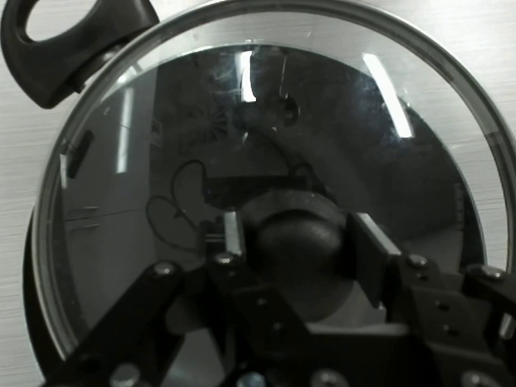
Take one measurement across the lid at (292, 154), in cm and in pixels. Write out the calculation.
Actual size ~ 24.0 cm
Endpoints: (40, 195), (502, 120)
Size in the image = sqrt((502 - 40)**2 + (195 - 120)**2) = 468 px
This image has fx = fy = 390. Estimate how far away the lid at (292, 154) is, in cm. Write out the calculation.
Distance from the camera = focal length * actual size / size in the image = 390 * 24.0 / 468 = 20.0 cm
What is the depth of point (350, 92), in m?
0.200
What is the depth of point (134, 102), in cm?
20.2
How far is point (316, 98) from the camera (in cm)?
20.0
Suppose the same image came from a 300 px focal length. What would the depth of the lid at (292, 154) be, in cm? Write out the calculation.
Distance from the camera = focal length * actual size / size in the image = 300 * 24.0 / 468 = 15.4 cm
